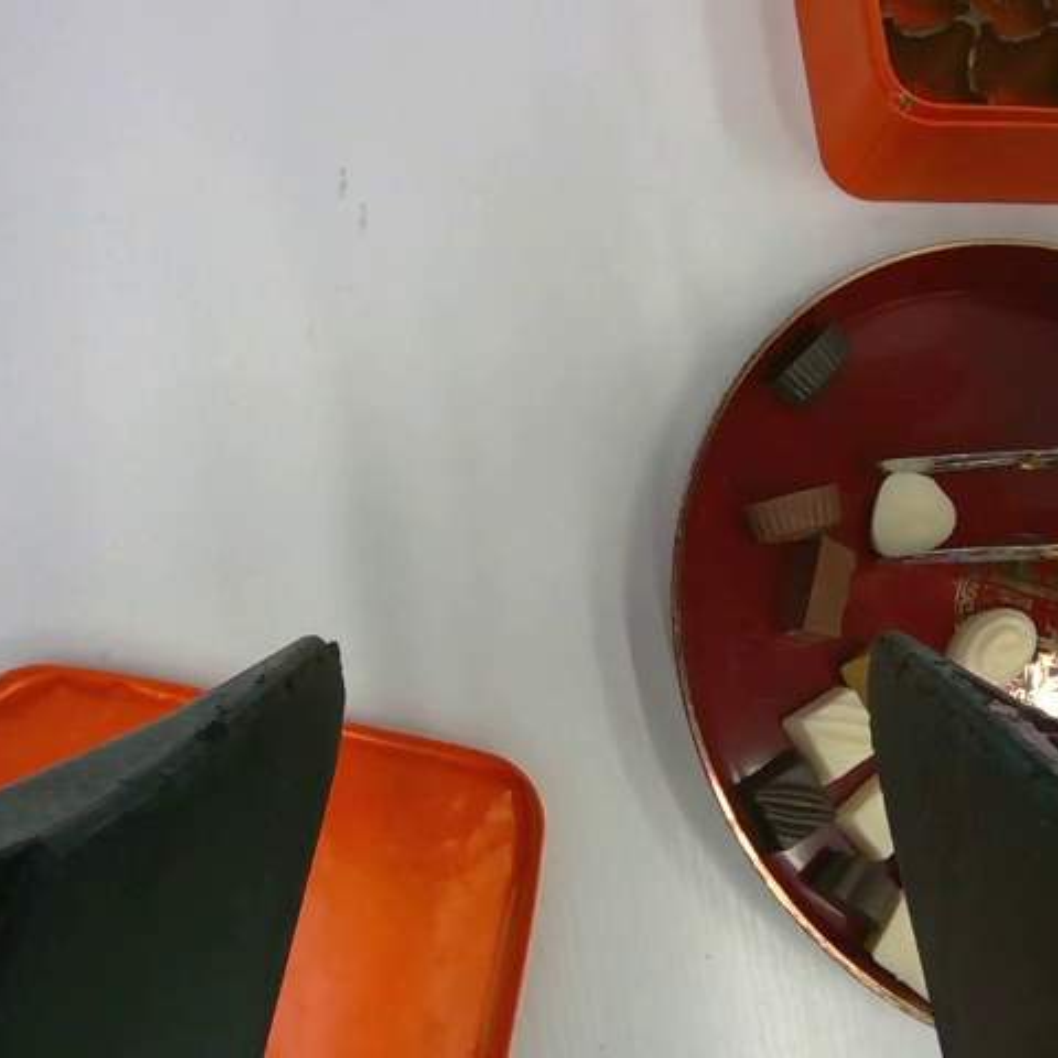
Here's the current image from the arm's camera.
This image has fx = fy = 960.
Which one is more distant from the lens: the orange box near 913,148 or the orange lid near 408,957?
The orange box is farther.
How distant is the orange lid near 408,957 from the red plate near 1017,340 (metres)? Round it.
About 0.33 meters apart.
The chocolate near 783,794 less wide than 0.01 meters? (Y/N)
N
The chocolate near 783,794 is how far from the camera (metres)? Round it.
Somewhere near 0.32 meters.
